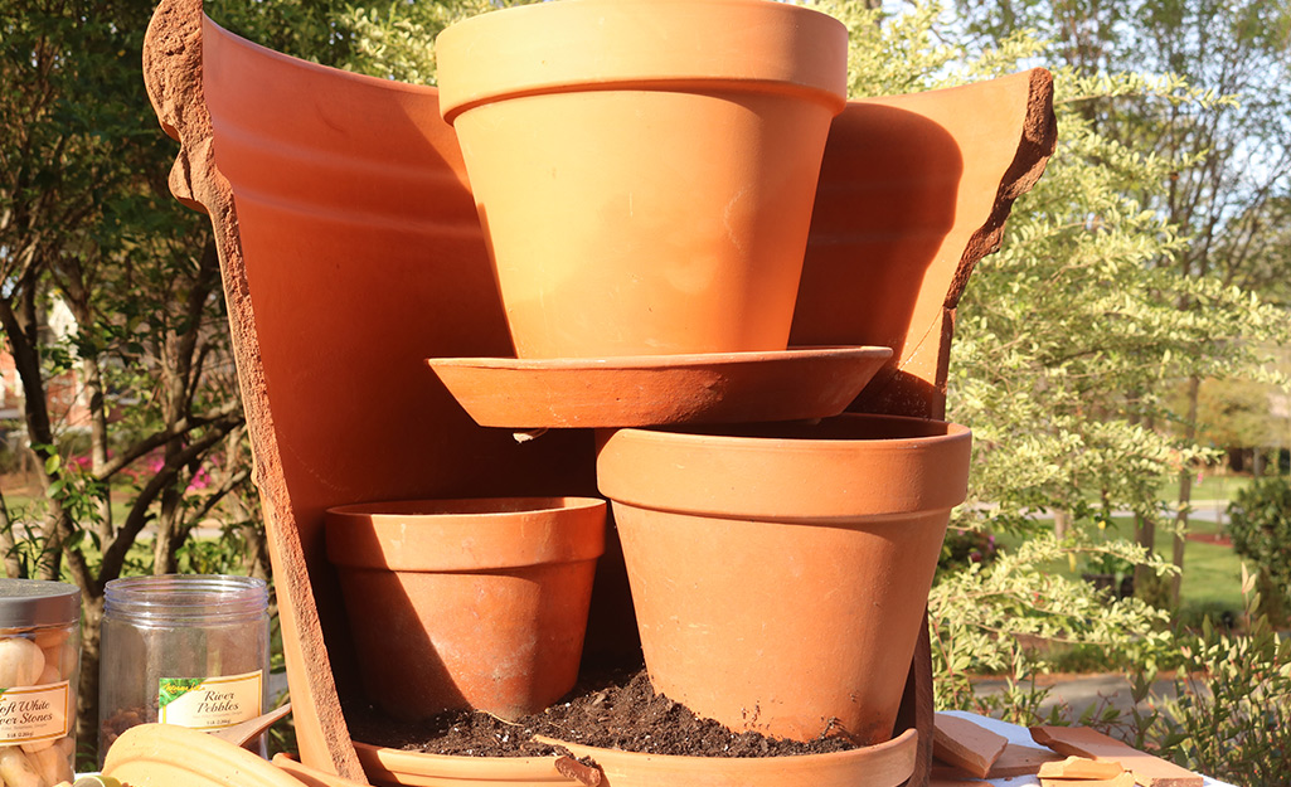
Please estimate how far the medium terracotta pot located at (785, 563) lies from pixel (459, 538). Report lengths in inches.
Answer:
Somewhere around 6.6 inches.
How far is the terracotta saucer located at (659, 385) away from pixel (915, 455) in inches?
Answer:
Best guess: 5.2 inches.
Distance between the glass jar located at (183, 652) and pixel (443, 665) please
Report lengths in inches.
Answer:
About 5.3 inches, straight-line.
